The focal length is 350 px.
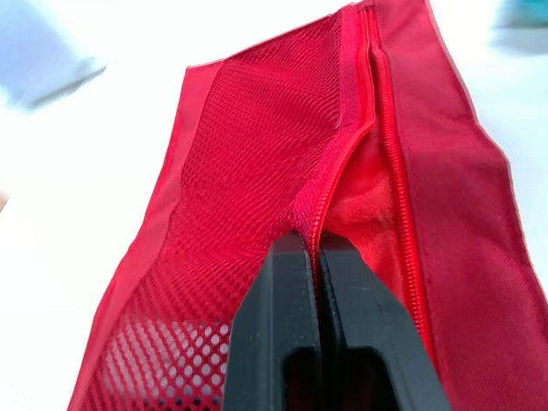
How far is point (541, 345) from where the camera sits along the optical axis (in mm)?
88

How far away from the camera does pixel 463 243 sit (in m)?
0.106

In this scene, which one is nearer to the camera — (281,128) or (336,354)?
(336,354)

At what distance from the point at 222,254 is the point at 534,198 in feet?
0.359

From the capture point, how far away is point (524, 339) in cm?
8.9

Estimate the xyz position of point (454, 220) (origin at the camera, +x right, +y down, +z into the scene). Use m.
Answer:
(0.058, 0.005, 0.110)

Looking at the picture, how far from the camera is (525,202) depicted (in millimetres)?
114

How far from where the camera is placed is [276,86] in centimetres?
18.1

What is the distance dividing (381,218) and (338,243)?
0.036 m

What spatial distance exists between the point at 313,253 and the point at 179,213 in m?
0.096

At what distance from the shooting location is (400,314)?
62mm

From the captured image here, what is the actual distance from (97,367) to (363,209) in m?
0.103

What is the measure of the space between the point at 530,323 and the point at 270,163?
104 mm

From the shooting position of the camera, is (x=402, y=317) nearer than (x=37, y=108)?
Yes

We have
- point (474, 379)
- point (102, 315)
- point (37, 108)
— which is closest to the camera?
point (474, 379)

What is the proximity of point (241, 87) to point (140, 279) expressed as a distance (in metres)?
0.118

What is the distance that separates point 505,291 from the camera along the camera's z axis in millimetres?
97

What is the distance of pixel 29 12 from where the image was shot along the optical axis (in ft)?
1.073

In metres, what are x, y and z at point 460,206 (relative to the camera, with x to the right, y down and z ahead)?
(0.061, 0.000, 0.113)

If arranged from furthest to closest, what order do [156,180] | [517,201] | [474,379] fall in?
[156,180], [517,201], [474,379]

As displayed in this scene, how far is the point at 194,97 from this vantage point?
8.42 inches

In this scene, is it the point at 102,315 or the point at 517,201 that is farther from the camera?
the point at 102,315

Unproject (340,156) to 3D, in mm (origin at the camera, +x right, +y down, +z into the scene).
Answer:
(22, -16, 114)
